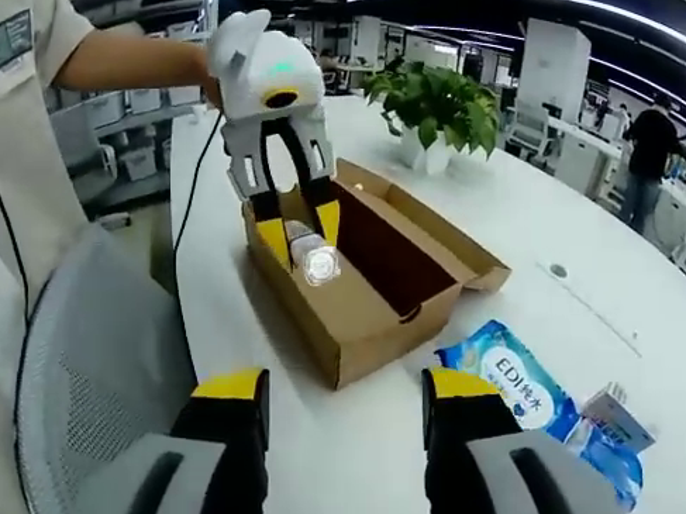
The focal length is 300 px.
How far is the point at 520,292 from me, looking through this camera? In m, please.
0.415
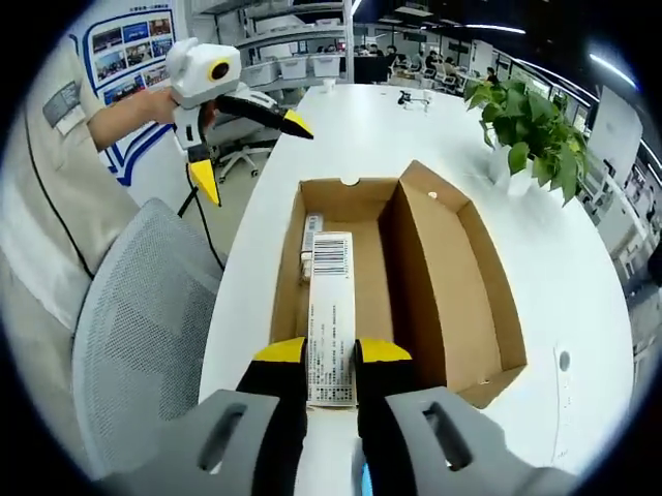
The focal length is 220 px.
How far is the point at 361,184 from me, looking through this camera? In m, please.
0.315
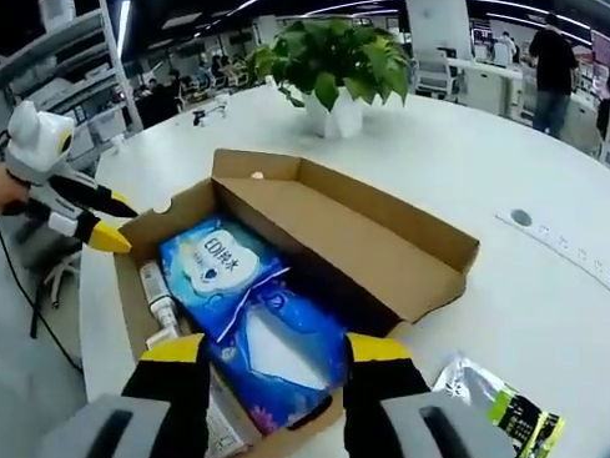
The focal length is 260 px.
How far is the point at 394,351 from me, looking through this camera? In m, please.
0.087
